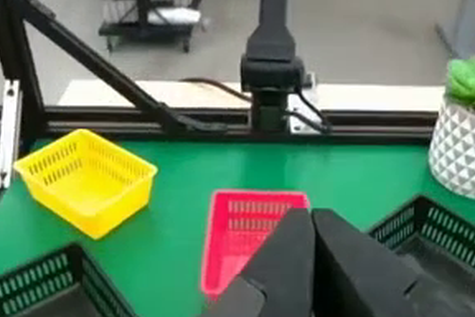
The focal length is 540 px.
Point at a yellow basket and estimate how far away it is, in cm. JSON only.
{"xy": [86, 179], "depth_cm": 71.5}
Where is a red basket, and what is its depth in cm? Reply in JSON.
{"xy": [248, 212], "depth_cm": 63.1}
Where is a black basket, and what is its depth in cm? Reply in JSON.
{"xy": [53, 299], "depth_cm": 55.8}
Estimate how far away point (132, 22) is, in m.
2.719
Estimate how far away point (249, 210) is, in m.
0.630
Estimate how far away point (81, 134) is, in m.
0.713
